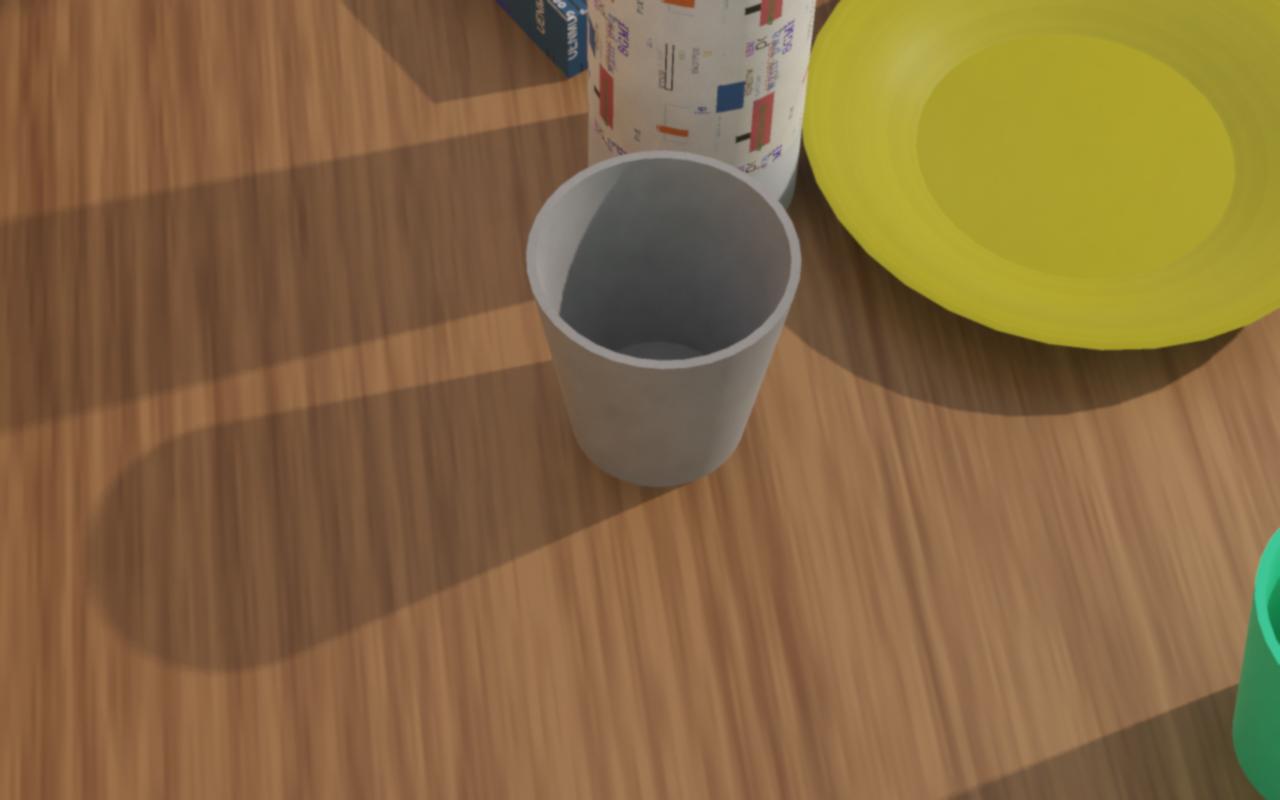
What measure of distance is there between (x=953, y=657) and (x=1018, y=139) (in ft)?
0.713

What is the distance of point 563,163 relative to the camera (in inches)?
34.39

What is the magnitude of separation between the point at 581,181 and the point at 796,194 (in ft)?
0.439

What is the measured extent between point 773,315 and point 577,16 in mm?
195

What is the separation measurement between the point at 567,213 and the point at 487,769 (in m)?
0.177

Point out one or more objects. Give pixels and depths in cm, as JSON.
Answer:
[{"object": "cup", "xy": [661, 297], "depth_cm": 80.8}]

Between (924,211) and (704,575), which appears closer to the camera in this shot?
(704,575)

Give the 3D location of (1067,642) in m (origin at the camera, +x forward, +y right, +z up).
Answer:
(0.764, 0.137, -0.078)

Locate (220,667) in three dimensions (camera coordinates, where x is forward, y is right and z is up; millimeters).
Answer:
(755, -133, -85)

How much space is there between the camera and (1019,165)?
87.1 centimetres

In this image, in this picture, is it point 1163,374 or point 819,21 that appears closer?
point 1163,374

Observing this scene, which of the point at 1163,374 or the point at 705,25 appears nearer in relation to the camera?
the point at 705,25

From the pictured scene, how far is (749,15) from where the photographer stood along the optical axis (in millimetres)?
752

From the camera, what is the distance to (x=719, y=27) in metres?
0.753

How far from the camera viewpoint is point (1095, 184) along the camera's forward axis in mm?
866

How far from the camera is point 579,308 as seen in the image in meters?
0.791

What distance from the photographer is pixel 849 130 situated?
86.5 centimetres

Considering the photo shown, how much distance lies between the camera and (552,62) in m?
0.901
